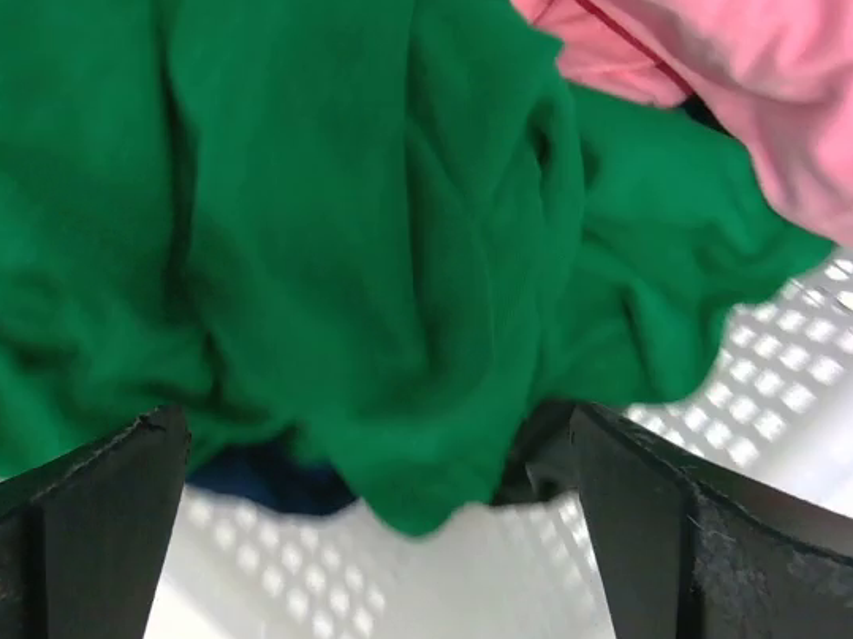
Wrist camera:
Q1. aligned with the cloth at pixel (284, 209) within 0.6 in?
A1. no

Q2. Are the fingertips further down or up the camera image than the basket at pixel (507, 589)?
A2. The fingertips are further up in the camera image.

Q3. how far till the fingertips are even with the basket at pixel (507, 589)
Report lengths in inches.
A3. About 1.1 in along the axis.

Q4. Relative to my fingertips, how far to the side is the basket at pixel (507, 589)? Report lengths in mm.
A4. Something like 60 mm right.

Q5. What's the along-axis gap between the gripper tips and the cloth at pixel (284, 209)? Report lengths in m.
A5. About 0.035 m.

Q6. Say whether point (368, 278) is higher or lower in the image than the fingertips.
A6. In the image, point (368, 278) appears higher than the fingertips.

